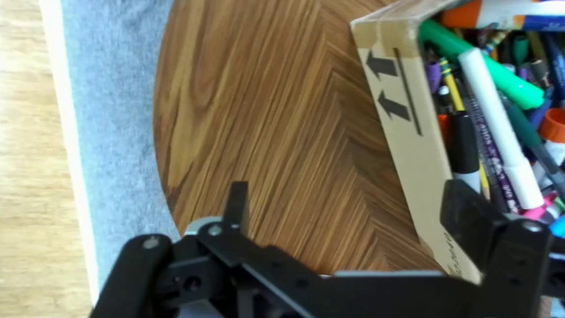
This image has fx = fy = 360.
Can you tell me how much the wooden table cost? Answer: I can't tell what the table cost from a photo.
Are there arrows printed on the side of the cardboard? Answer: Yes, there are dark arrows printed on it.
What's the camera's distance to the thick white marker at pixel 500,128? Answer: 27.7 cm.
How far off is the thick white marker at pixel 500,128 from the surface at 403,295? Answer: 23.9 cm.
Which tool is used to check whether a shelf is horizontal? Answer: A spirit level
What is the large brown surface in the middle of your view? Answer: A wooden tabletop
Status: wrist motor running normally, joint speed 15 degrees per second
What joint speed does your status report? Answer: 15 degrees per second
